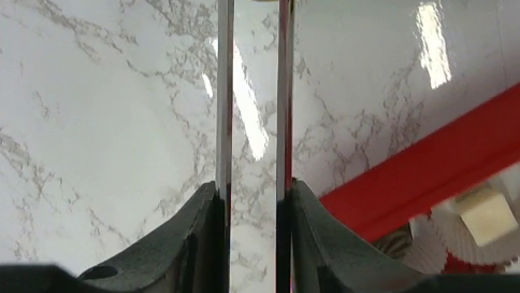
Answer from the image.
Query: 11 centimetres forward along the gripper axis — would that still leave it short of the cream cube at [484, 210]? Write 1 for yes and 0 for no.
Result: 0
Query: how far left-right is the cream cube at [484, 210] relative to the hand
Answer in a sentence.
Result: For the fingers to line up with the cream cube at [484, 210], the hand should shift 13.8 centimetres right.
